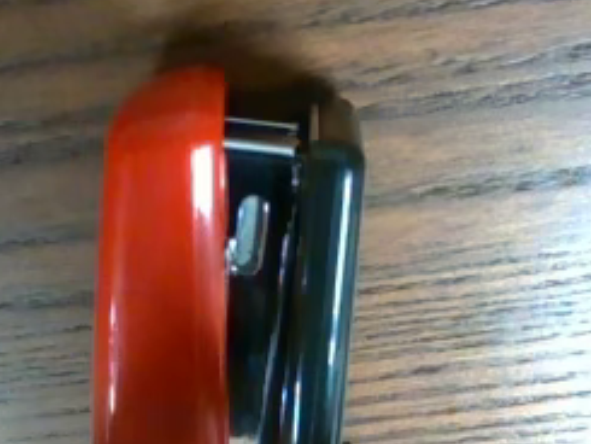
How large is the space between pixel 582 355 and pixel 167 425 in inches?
2.13

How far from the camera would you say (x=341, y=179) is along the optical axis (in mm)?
72

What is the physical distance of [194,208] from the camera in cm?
6.7

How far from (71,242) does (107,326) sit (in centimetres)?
2.5

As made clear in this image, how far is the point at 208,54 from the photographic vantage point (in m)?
0.08

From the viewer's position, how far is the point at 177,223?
0.07 metres

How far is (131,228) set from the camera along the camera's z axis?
0.07m

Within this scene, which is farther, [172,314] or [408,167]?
[408,167]

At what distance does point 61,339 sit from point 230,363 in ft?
0.10

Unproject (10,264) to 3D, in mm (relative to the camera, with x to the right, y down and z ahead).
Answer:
(-35, 5, 92)

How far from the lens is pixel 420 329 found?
96mm

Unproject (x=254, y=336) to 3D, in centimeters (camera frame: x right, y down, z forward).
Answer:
(-0.4, 1.1, 7.6)

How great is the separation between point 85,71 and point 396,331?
48 millimetres

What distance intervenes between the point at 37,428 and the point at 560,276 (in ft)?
0.23

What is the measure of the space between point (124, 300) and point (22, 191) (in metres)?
0.03

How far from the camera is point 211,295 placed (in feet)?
0.22

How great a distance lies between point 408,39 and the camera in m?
0.08

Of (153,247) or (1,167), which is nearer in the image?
(153,247)

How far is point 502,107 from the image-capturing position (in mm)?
85

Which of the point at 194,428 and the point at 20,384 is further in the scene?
the point at 20,384

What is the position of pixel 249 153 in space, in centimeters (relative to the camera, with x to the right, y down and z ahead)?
(-0.4, -0.6, 7.4)
